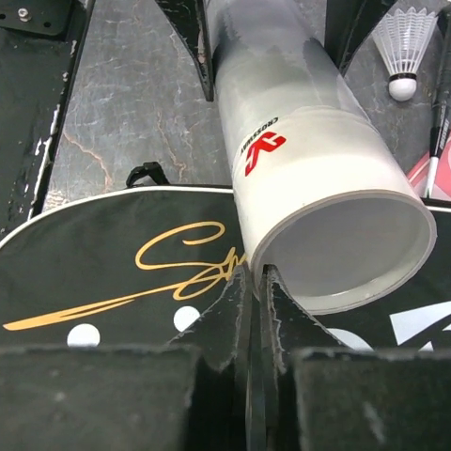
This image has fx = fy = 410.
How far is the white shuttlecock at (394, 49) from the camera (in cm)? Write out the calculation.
Actual span ≈ 4.9 cm
Endpoints: (375, 43), (423, 58)
Span in pixels = sqrt((423 - 375)^2 + (58 - 43)^2) = 50 px
Depth = focal length * actual span / span in pixels = 410 * 4.9 / 50 = 40.2 cm
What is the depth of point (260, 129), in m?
0.155
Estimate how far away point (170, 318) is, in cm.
29.2
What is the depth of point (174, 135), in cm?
37.6
